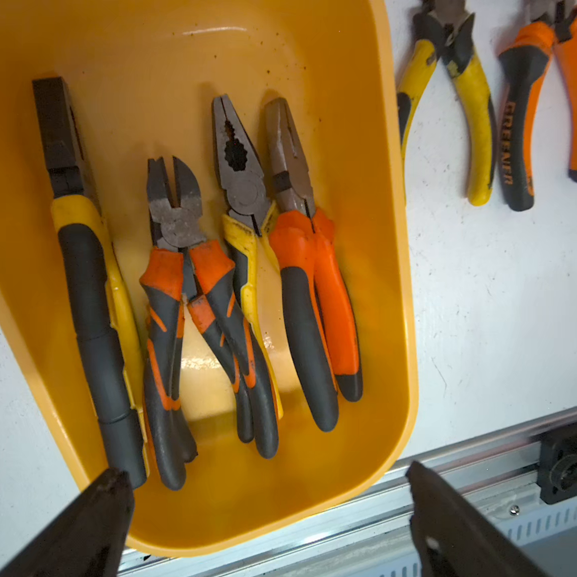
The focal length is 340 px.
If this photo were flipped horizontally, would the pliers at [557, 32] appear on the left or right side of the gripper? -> left
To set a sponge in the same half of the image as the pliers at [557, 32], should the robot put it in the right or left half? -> right
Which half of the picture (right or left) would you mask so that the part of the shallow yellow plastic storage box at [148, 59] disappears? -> left
